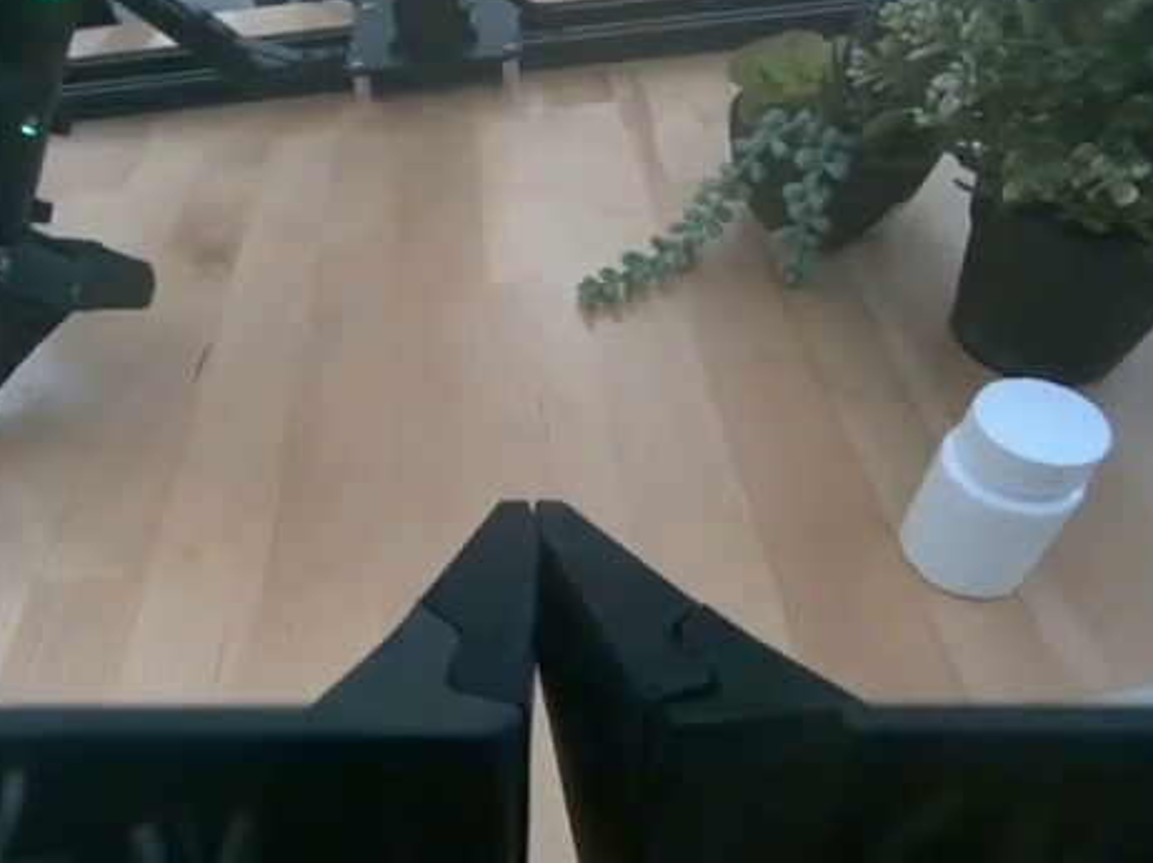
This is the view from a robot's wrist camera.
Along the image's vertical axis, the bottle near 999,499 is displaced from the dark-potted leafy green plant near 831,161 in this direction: down.
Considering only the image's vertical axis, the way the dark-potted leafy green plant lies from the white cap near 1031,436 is up.
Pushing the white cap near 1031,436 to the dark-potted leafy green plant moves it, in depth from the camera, farther
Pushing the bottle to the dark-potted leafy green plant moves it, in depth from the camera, farther
